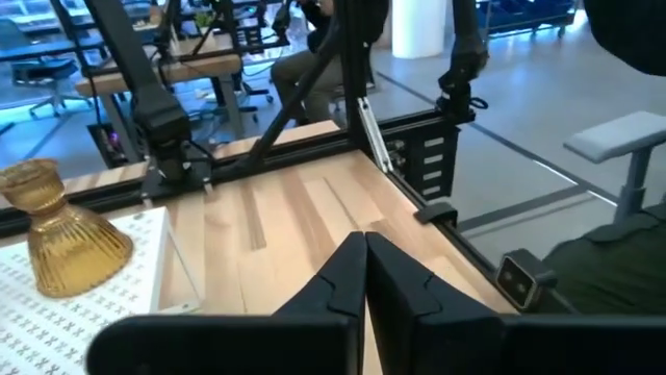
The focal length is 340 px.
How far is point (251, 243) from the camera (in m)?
0.538
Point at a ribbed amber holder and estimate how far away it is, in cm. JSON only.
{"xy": [79, 248], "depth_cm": 26.9}
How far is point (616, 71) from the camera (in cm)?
392.5
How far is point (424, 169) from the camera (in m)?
0.857
